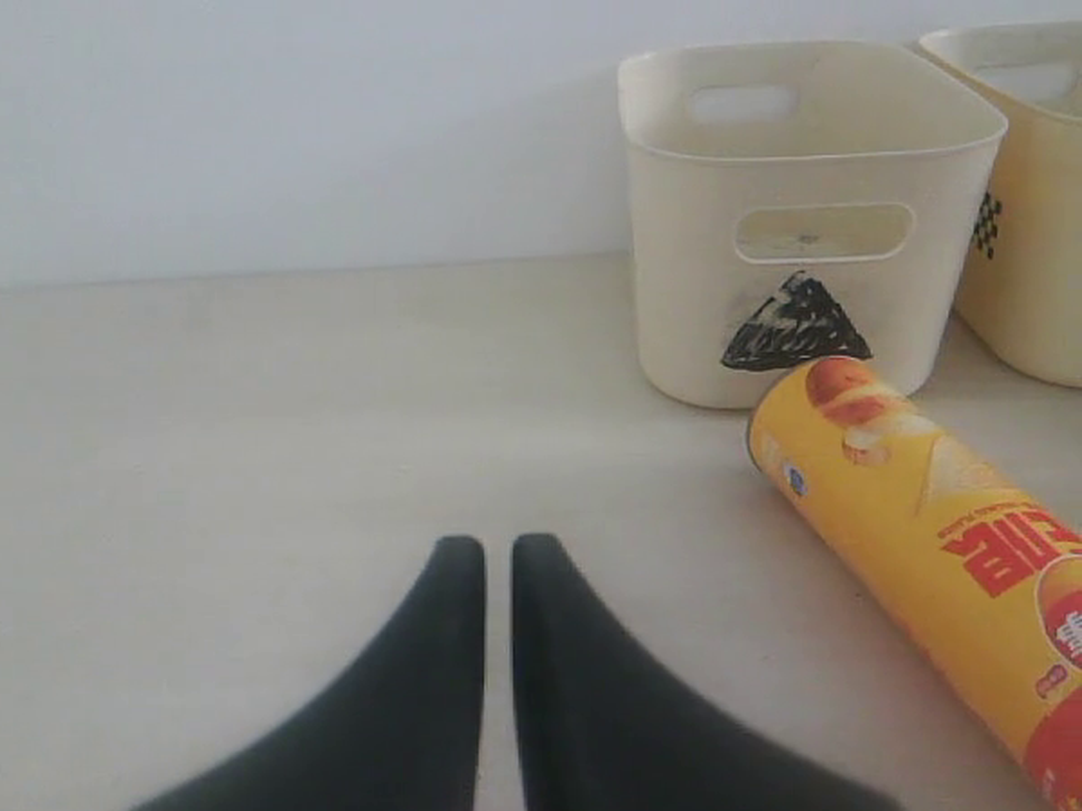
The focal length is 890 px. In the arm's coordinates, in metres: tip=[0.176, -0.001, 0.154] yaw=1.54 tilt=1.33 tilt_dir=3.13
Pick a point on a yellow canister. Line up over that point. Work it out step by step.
Yellow canister: pixel (938, 540)
Spot straight below the gripper: below the image
Gap right in the image ≈ 0.142 m
Gap up in the image ≈ 0.144 m
Image right, in the arm's axes = (cos(yaw), sin(yaw)) = (cos(1.54), sin(1.54)) = (0.031, 1.000)
Image up, in the arm's axes = (-sin(yaw), cos(yaw)) = (-1.000, 0.031)
Move = gap right × image right + gap up × image up = 0.142 × (0.031, 1.000) + 0.144 × (-1.000, 0.031) = (-0.140, 0.146) m
Goal = tip + move = (0.176, -0.001) + (-0.140, 0.146) = (0.036, 0.145) m
Length of the move = √((-0.140)² + 0.146²) = 0.202 m
Lined up before moving (within 0.02 m)? 0.202 ≥ 0.02, so no
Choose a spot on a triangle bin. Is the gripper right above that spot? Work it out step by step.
Triangle bin: pixel (811, 179)
Spot straight below the gripper: below the image
Gap right in the image ≈ 0.133 m
Gap up in the image ≈ 0.301 m
Image right, in the arm's axes = (cos(yaw), sin(yaw)) = (cos(1.54), sin(1.54)) = (0.031, 1.000)
Image up, in the arm's axes = (-sin(yaw), cos(yaw)) = (-1.000, 0.031)
Move = gap right × image right + gap up × image up = 0.133 × (0.031, 1.000) + 0.301 × (-1.000, 0.031) = (-0.297, 0.142) m
Goal = tip + move = (0.176, -0.001) + (-0.297, 0.142) = (-0.121, 0.141) m
Length of the move = √((-0.297)² + 0.142²) = 0.329 m
Lined up (within 0.02 m)? 0.329 ≥ 0.02, so no
